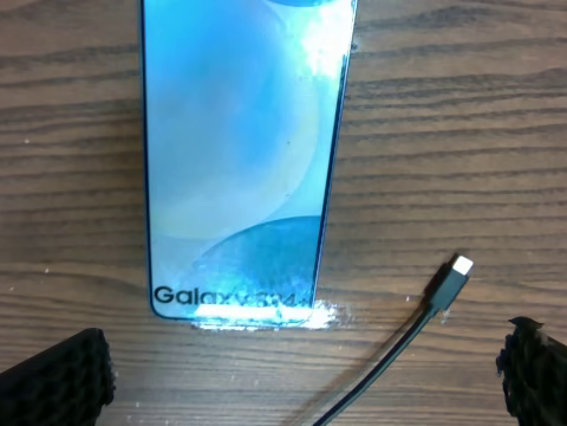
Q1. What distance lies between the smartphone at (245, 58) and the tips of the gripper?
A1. around 101 mm

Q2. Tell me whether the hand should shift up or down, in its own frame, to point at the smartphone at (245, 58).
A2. up

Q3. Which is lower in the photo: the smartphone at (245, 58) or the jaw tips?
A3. the jaw tips

